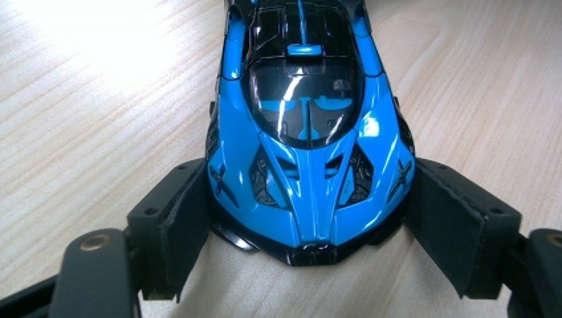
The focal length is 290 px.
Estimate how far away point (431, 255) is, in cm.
7.9
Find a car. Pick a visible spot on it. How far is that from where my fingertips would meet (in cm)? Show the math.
Where the fingertips would meet: pixel (305, 178), depth ≈ 11.4 cm
Car: pixel (310, 150), depth ≈ 8.3 cm
Forward = object depth - fingertip depth = 8.3 - 11.4 = -3.1 cm
Right of the fingertips ≈ -0.1 cm
Down from the fingertips ≈ -1.0 cm
Total distance = √(forward² + right² + down²) = √((-3.1)² + (-0.1)² + (-1.0)²) = 3.3 cm
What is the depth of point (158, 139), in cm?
12.1
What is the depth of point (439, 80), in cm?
14.0
